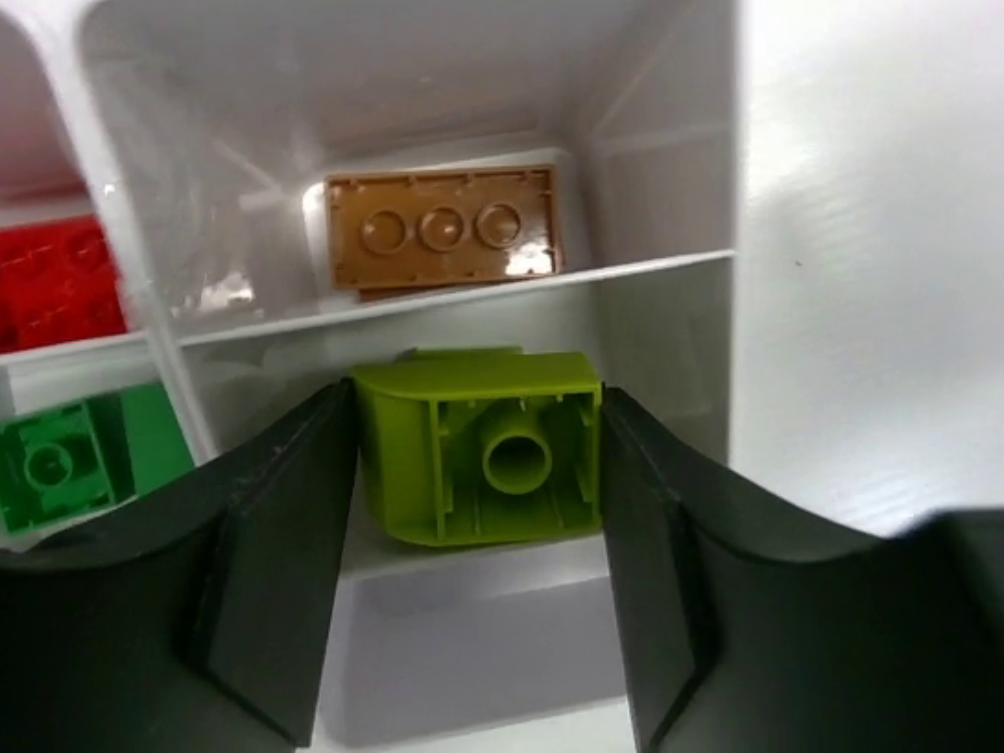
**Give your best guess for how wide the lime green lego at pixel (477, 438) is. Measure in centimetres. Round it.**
4 centimetres

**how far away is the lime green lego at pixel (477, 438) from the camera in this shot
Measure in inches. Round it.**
5 inches

